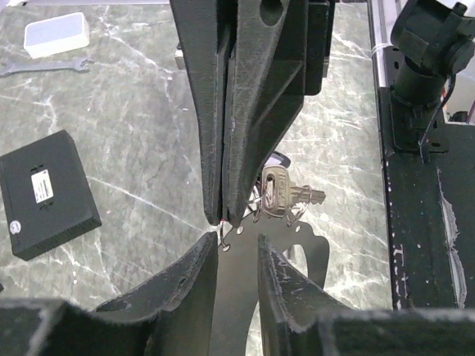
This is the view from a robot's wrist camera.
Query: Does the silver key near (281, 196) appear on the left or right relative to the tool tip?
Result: right
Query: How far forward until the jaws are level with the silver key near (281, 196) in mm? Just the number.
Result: 24
